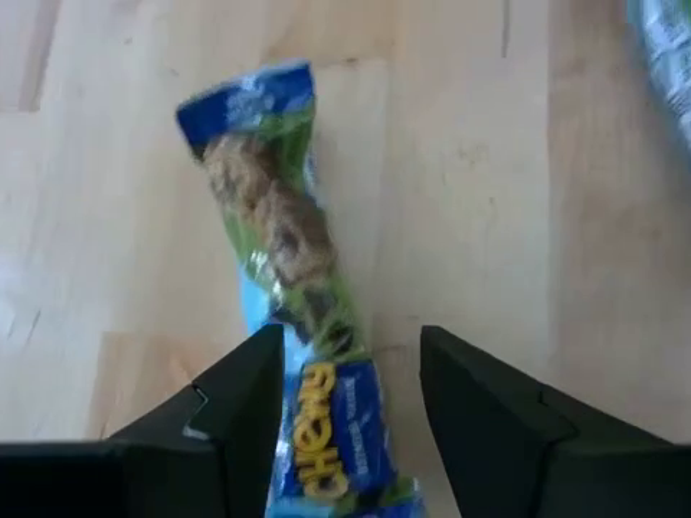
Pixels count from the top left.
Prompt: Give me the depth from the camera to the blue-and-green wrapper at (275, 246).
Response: 12.3 centimetres

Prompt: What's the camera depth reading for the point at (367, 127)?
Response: 15.0 centimetres

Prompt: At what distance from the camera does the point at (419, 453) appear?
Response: 12.8 centimetres

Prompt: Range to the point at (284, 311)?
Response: 12.0 centimetres

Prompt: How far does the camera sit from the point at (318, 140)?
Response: 15.2 centimetres

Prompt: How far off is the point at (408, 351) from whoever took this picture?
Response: 13.4 centimetres

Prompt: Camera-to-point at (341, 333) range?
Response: 12.1 centimetres

